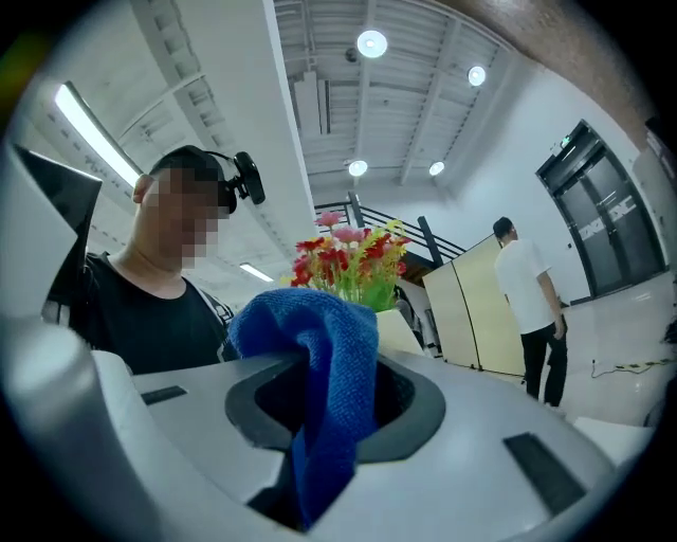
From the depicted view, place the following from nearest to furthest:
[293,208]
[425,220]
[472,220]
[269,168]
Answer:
[269,168], [293,208], [425,220], [472,220]

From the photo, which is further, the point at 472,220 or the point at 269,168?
the point at 472,220

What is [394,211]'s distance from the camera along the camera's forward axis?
201.27 inches

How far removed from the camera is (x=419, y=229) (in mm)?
3634

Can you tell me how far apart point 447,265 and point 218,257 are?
4776 millimetres

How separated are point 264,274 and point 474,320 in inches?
159.19

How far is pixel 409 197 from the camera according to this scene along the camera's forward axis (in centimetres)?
532.4

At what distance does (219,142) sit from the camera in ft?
3.49

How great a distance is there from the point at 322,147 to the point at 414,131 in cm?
293.2

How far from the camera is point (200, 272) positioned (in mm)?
3756

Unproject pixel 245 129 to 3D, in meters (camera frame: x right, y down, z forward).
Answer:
(-0.645, -0.967, 0.824)

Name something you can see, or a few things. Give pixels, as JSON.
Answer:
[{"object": "blue cloth", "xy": [316, 381]}]

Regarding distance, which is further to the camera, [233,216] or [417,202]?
[417,202]

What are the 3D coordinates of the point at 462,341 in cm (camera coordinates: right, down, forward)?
(211.4, 125.8, 215.5)

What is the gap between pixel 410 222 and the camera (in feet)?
16.12

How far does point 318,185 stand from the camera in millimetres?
5579

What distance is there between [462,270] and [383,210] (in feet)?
12.02

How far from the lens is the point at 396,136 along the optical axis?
3954 mm
